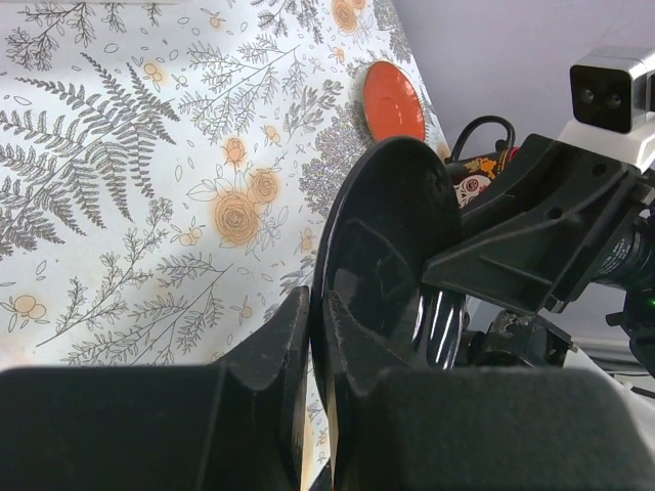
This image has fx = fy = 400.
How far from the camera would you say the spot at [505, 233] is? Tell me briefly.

The spot at [505, 233] is at a depth of 0.214 m.

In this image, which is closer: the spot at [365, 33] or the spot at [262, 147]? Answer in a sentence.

Weighing the spot at [365, 33] against the spot at [262, 147] for camera distance, the nearer is the spot at [262, 147].

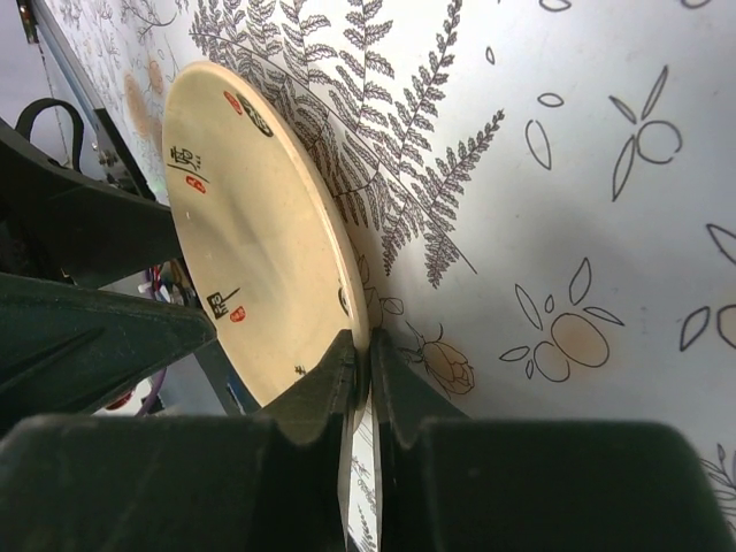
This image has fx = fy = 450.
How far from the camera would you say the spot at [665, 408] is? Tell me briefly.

The spot at [665, 408] is at a depth of 0.085 m.

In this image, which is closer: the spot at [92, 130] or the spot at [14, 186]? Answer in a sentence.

Weighing the spot at [92, 130] against the spot at [14, 186] for camera distance, the nearer is the spot at [14, 186].

